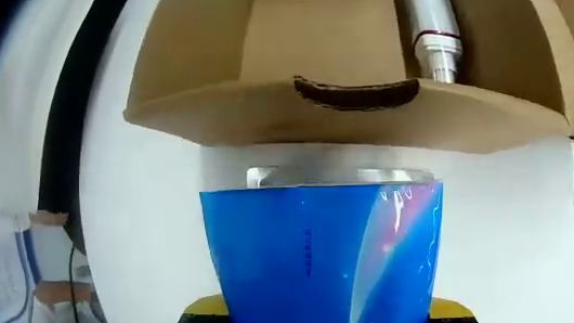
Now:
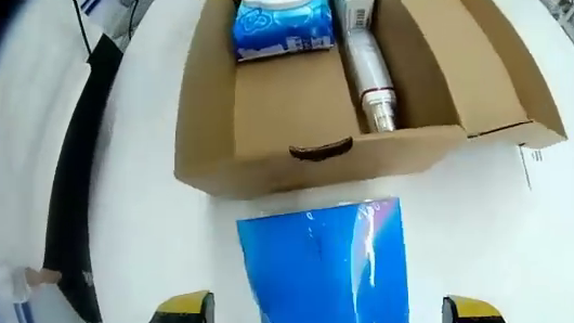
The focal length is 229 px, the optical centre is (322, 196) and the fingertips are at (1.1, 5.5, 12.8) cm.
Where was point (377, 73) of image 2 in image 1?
[441, 14]
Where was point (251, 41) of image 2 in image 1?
out of view
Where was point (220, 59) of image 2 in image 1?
out of view
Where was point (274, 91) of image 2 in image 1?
[301, 15]
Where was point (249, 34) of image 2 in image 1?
out of view
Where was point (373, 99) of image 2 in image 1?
[432, 43]
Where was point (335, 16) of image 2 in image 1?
out of view
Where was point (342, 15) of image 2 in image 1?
out of view
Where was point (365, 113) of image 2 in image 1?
[418, 60]
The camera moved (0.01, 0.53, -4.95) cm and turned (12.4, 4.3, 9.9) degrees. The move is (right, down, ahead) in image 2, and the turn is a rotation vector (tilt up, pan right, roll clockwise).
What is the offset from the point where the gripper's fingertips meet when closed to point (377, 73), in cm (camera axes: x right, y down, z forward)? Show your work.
In image 1: (441, 14)
Lens distortion: too large to triangulate
Depth ≈ 16.5 cm
Right of the camera ≈ 4.6 cm
Down from the camera ≈ -10.2 cm
Offset = (right, down, depth) - fingertips = (4.6, -10.2, 16.5) - (1.1, 5.5, 12.8) = (3.5, -15.7, 3.7) cm
Between the fingers? no
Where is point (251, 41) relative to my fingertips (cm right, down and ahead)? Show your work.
In image 1: out of view, so can't triangulate
Depth ≈ 17.0 cm
Right of the camera ≈ -6.6 cm
Down from the camera ≈ -14.5 cm
Offset = (right, down, depth) - fingertips = (-6.6, -14.5, 17.0) - (1.1, 5.5, 12.8) = (-7.7, -20.0, 4.2) cm
Between the fingers? no
